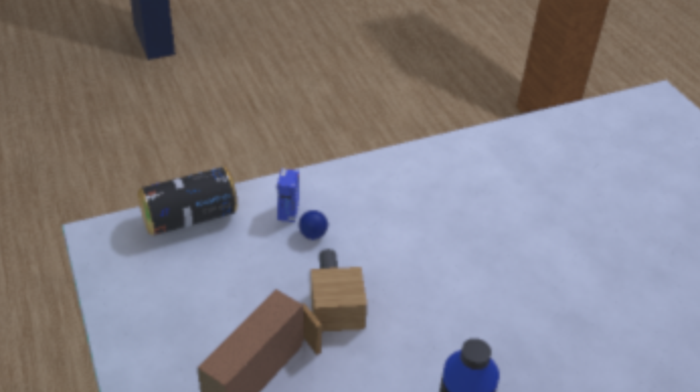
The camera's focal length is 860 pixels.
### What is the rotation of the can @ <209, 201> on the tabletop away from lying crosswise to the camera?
24°

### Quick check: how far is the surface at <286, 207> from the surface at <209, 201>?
10 cm

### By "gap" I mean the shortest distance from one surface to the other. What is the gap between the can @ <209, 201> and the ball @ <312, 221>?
8 cm

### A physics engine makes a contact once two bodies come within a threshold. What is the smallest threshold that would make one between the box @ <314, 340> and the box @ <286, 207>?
18 cm

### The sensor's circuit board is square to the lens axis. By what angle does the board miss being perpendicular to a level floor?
43°

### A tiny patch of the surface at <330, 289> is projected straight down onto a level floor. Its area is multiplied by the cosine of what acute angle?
0°

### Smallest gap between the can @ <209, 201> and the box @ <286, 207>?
5 cm

